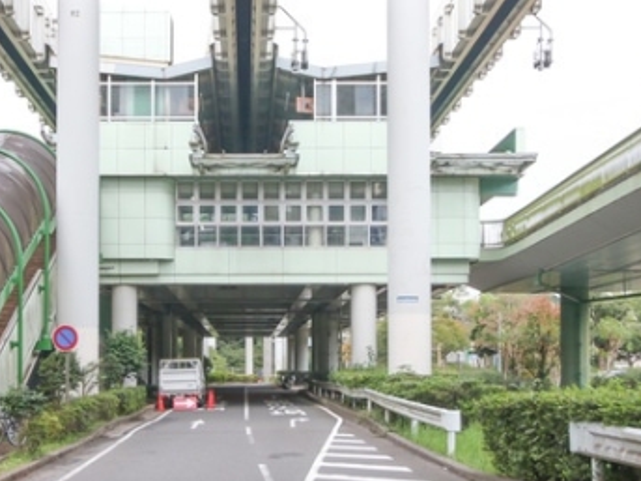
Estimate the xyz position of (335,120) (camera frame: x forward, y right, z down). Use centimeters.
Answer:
(4523, 60, -481)

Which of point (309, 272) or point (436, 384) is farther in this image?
point (309, 272)

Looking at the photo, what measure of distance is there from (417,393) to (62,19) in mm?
16944

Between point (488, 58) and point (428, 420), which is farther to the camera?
point (488, 58)

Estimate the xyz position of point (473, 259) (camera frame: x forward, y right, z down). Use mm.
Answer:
(45660, 6087, 727)

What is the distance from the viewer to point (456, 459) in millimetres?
17727

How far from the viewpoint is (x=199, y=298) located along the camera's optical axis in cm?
5807

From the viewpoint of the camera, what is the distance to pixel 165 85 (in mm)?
44873

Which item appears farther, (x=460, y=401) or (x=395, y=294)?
(x=395, y=294)

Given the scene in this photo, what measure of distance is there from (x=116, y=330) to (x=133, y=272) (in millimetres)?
2435

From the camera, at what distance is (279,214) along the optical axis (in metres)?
46.0

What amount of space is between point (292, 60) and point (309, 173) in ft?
15.8

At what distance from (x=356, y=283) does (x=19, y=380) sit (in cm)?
1988

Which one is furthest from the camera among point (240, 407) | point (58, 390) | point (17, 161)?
point (240, 407)

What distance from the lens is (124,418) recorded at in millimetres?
32956

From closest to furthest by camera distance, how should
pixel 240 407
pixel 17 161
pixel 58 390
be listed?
pixel 58 390, pixel 17 161, pixel 240 407

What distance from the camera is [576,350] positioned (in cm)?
4844

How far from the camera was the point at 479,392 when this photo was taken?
77.4 ft

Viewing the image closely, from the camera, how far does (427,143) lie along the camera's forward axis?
3326 cm

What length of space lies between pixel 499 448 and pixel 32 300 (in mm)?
22033

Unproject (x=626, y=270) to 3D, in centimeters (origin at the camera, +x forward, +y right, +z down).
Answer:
(4172, 1101, 105)

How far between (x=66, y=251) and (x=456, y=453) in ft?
64.7

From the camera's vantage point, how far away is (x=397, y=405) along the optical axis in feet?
82.7
